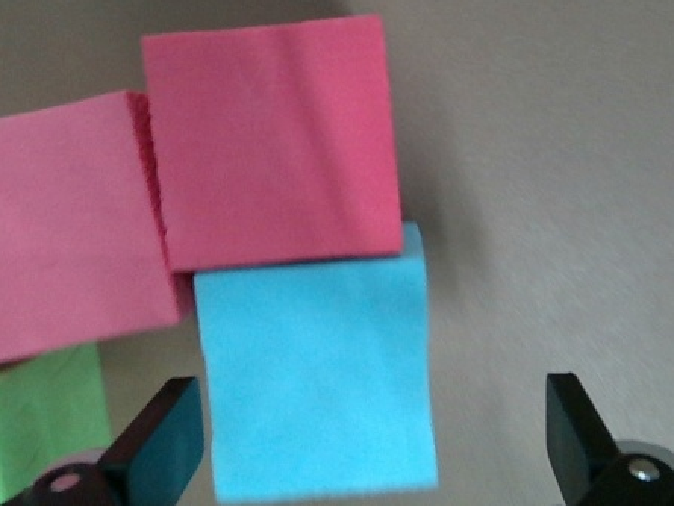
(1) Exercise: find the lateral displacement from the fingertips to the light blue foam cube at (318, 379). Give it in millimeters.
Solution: Left: 14 millimeters
